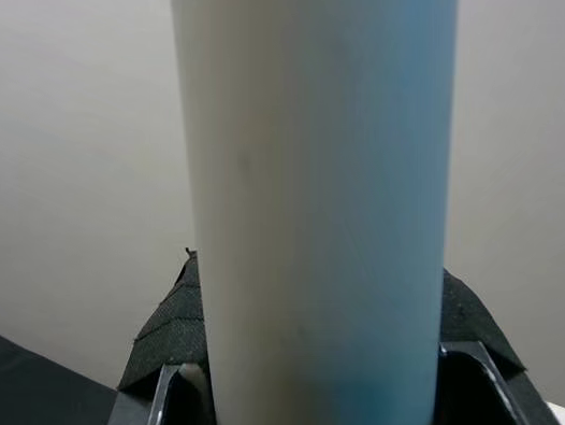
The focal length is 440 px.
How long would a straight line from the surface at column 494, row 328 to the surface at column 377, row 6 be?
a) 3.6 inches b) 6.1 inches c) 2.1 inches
c)
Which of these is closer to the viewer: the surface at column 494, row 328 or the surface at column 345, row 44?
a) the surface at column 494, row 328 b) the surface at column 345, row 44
b)
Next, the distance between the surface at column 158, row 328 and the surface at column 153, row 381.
0.4 inches
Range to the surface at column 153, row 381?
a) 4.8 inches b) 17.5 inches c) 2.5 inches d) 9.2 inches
c)
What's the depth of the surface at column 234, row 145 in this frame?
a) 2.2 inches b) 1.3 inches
a)
